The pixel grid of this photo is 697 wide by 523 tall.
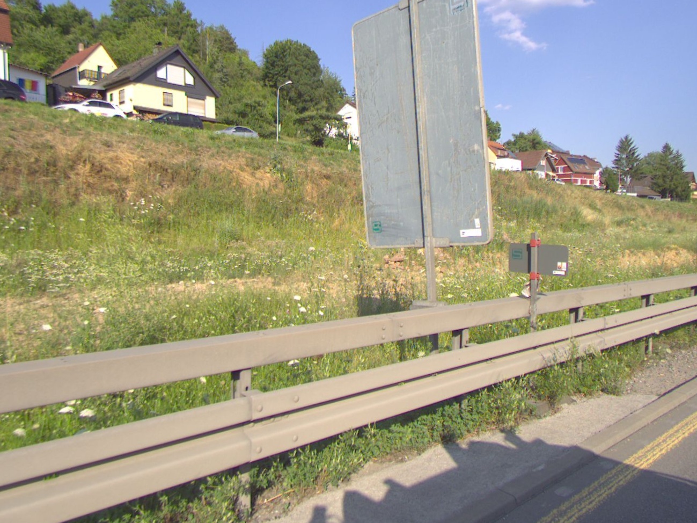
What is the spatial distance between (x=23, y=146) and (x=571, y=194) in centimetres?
5150

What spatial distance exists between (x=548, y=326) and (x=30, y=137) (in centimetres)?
1995

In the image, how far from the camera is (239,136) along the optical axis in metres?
32.9

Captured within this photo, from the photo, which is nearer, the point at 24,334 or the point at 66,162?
the point at 24,334

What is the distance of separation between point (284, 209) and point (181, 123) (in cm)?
1356

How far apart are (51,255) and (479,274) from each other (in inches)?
381

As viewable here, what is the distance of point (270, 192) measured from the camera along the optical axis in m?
25.9

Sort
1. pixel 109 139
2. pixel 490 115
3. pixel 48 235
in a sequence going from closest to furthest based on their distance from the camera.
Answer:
pixel 490 115 < pixel 48 235 < pixel 109 139

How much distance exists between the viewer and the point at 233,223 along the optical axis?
1966 centimetres

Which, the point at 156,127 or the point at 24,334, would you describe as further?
the point at 156,127

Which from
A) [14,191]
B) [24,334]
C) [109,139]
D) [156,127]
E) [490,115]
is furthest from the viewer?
[156,127]

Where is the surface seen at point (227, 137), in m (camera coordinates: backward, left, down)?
(-31.51, 7.32, -7.16)

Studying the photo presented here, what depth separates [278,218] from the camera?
23.0m

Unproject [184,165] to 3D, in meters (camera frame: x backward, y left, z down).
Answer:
(-23.43, 7.33, -4.14)

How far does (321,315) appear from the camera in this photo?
7166 mm

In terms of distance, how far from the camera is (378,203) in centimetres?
486

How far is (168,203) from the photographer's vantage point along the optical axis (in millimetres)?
19624

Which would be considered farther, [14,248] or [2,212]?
[2,212]

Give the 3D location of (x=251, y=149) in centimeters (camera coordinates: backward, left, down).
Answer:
(-3002, 556, -620)

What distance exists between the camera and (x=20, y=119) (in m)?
20.9

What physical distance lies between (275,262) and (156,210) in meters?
7.92

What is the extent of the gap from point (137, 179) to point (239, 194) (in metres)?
4.37

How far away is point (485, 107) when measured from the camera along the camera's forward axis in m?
4.05
